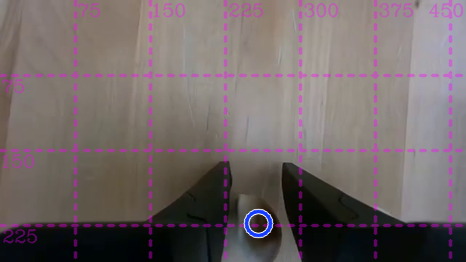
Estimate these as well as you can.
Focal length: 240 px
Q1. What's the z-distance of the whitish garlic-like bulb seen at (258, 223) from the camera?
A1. 0.095 m

